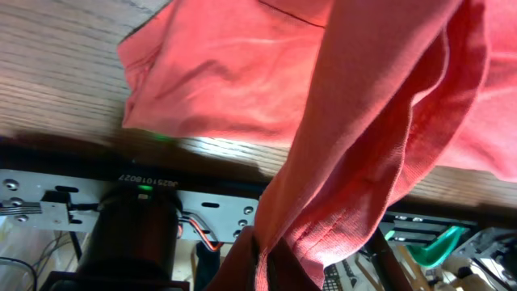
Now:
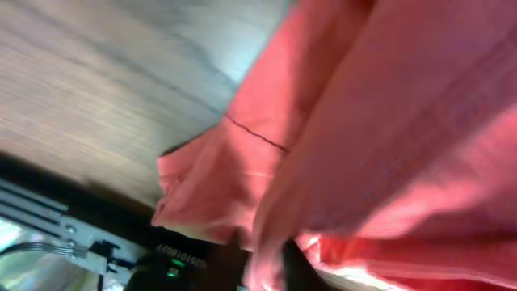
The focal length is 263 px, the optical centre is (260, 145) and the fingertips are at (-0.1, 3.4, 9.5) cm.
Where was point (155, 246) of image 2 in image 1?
[117, 178]
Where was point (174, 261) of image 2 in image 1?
[141, 186]
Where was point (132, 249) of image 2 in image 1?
[91, 188]
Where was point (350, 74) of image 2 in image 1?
out of view
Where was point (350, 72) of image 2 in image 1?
out of view
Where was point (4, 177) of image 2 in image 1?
out of view
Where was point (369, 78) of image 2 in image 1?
out of view
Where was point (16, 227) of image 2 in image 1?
out of view
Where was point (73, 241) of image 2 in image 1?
[18, 199]
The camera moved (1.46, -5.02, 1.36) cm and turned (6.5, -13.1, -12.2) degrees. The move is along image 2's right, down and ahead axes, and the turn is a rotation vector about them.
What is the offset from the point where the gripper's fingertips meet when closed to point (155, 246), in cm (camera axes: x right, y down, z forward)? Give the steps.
Same point in image 1: (117, 178)
Lens distortion: small
Without the rotation = (117, 178) rotated by (-6.5, 13.1, 12.2) degrees = (179, 182)
Shift in y = 182 - 246 = -64 px
Pixels from centre = 182 - 145 = 37 px
Depth = (focal length * move down - pixels from centre * move ahead) / shift = (263 * (-5.02) - 37 * 1.36) / (-64) = (-1320.26 - 50.32) / (-64) = -1370.58 / (-64) = 21.4 cm
Right of the camera = (x - centre x) * depth / focal length = (155 - 260) * 21.4 / 263 = -8.5 cm
Down from the camera = (y - centre y) * depth / focal length = (246 - 145) * 21.4 / 263 = 8.2 cm
From the fingertips = (right, down, depth) - fingertips = (-8.5, 8.2, 21.4) - (-0.1, 3.4, 9.5) = (-8.4, 4.8, 11.9) cm
Between the fingers? no
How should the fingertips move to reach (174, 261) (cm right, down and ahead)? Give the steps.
Same point in image 1: (141, 186)
Lens distortion: small
Without the rotation = (141, 186) rotated by (-6.5, 13.1, 12.2) degrees = (197, 194)
Shift in y = 194 - 261 = -67 px
Pixels from centre = 194 - 145 = 49 px
Depth = (focal length * move down - pixels from centre * move ahead) / shift = (263 * (-5.02) - 49 * 1.36) / (-67) = (-1320.26 - 66.64) / (-67) = -1386.9 / (-67) = 20.7 cm
Right of the camera = (x - centre x) * depth / focal length = (174 - 260) * 20.7 / 263 = -6.8 cm
Down from the camera = (y - centre y) * depth / focal length = (261 - 145) * 20.7 / 263 = 9.1 cm
From the fingertips = (right, down, depth) - fingertips = (-6.8, 9.1, 20.7) - (-0.1, 3.4, 9.5) = (-6.7, 5.7, 11.2) cm
Between the fingers? no
